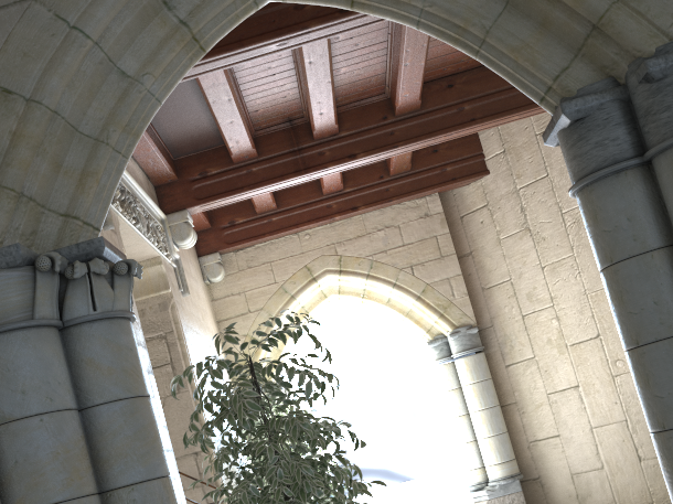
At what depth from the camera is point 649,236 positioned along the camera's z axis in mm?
2637

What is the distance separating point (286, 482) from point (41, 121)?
1.69m

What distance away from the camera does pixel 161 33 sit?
2.83m

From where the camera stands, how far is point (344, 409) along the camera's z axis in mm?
10024

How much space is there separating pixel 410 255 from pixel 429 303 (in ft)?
1.46

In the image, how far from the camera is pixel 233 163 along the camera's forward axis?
273 inches

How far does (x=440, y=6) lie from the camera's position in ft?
9.21

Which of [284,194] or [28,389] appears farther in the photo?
[284,194]

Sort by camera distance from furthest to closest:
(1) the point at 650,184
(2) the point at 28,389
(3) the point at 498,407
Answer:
(3) the point at 498,407, (1) the point at 650,184, (2) the point at 28,389

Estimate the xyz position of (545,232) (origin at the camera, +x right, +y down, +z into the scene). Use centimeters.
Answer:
(168, -15, 804)

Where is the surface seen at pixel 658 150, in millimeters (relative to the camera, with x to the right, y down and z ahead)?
(818, -254, 2585)

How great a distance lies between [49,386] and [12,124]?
28.1 inches

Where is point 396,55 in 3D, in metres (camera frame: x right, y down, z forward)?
(0.36, -1.17, 6.09)

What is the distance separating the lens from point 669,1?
103 inches

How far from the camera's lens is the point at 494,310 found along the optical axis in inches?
331

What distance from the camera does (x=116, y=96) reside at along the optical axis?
279cm

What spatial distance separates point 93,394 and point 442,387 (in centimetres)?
604

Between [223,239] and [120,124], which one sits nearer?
[120,124]

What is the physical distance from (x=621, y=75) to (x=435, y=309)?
571cm

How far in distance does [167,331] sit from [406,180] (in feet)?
9.61

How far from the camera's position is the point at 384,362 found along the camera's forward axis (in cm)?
1011

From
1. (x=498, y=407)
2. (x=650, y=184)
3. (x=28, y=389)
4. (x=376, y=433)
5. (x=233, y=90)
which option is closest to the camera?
(x=28, y=389)
